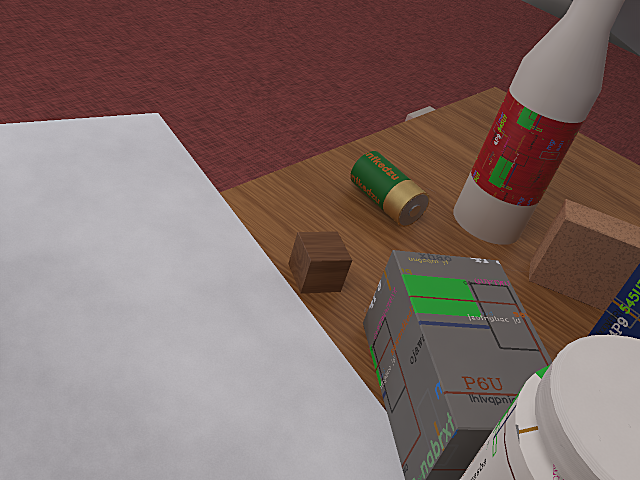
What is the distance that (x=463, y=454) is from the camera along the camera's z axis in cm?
31.3

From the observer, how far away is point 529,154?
493 millimetres

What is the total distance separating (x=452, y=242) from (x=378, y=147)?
0.452 ft

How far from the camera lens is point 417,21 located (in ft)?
12.065

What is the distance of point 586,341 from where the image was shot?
22.4cm

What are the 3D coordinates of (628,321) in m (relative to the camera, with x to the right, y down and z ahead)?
(0.176, 0.047, 0.380)

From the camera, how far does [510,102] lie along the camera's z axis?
491 millimetres

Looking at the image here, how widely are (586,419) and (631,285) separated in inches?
8.01

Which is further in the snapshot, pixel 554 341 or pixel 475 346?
pixel 554 341

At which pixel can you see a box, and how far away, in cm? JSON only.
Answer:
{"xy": [448, 356], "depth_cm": 33.3}

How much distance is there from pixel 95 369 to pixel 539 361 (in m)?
0.233

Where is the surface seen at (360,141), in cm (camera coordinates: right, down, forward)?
(3.8, -9.2, 62.2)

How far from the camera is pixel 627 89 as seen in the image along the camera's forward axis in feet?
12.048

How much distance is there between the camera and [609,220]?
0.490 m

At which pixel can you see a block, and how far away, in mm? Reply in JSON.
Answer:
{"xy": [319, 262], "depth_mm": 423}

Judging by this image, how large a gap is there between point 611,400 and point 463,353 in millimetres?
134

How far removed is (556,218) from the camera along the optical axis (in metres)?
0.505

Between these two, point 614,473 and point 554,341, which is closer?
point 614,473
